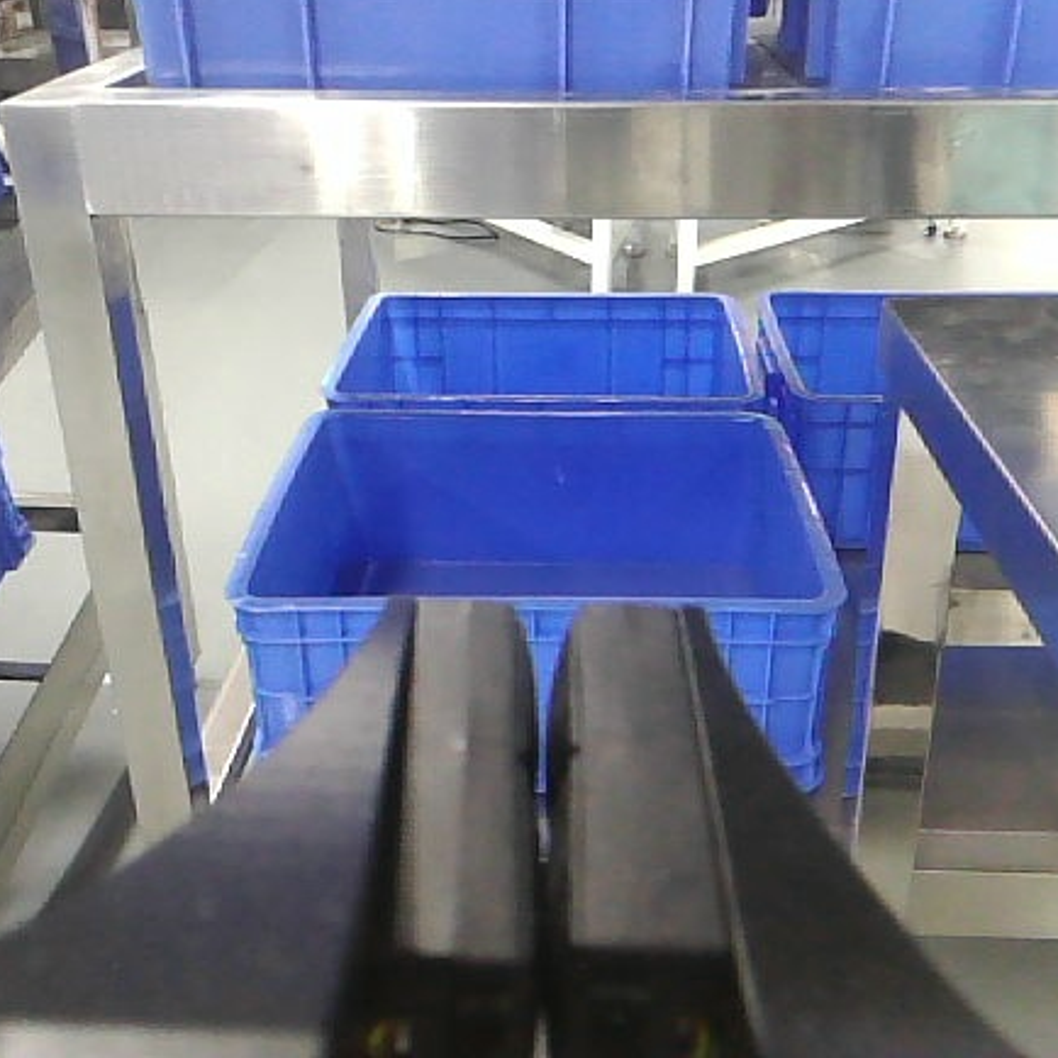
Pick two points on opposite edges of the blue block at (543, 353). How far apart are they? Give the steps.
Real size ≈ 42.0 cm
Edge pixels: (342, 353), (752, 353)
Size in the image = 752 - 342 = 410 px
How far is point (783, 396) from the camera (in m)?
1.114
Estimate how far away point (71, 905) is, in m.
0.070
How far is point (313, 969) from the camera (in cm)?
6.2
